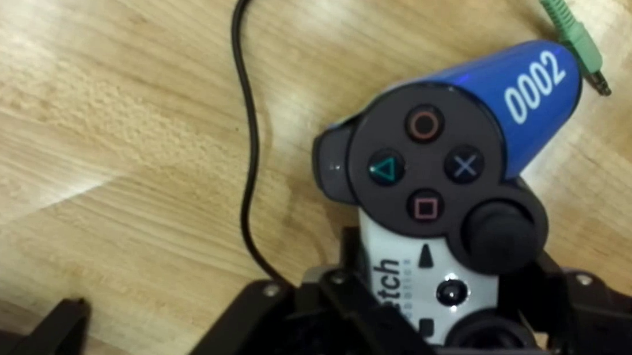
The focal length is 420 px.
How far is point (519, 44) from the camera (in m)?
0.148
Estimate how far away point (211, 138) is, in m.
0.164
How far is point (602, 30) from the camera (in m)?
0.163
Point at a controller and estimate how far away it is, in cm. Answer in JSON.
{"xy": [423, 160], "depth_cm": 12.2}
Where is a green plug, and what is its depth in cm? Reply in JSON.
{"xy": [574, 36], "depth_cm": 15.2}
